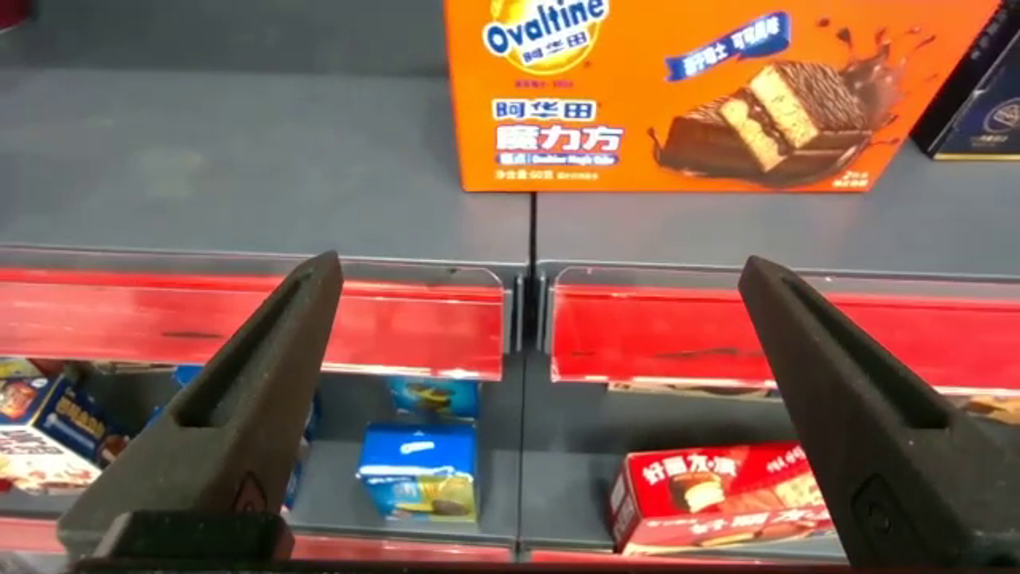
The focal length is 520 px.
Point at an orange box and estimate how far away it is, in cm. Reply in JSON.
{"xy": [635, 94], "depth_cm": 19.8}
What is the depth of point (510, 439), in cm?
61.3
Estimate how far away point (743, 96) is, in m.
0.20
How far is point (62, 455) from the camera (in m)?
0.49
